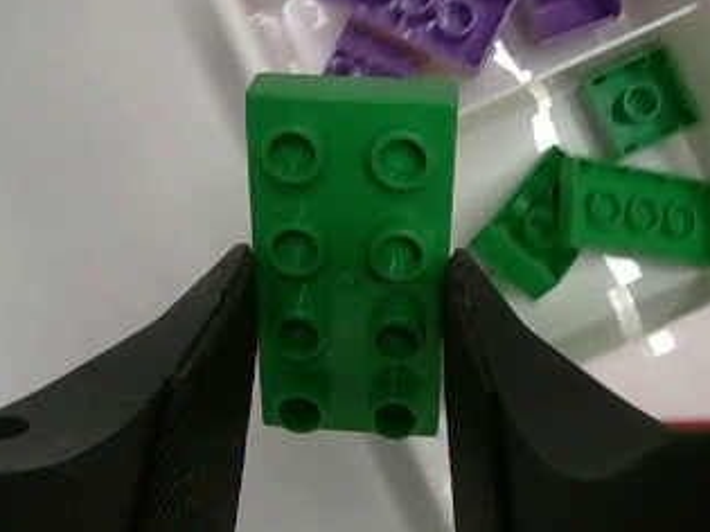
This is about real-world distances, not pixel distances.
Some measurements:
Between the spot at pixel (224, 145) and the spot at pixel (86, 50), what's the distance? 2.6 inches
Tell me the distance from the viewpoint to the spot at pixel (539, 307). 13.0 inches
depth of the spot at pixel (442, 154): 5.1 inches
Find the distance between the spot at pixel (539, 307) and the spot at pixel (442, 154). 8.3 inches
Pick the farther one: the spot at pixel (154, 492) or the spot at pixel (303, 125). the spot at pixel (303, 125)
